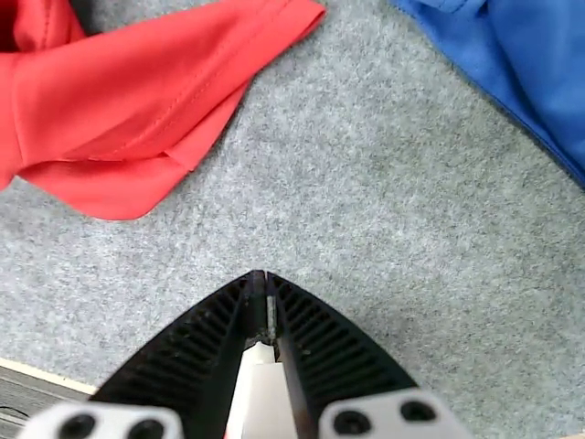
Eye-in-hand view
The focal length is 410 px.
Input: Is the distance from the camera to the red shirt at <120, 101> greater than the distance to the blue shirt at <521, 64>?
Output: No.
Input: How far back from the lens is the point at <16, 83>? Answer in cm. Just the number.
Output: 13.8
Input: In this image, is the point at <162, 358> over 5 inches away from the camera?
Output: No.
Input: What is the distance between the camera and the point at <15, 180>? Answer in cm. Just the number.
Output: 20.2
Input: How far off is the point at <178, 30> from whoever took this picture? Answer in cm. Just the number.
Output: 14.7
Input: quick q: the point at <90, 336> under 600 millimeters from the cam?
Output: Yes.
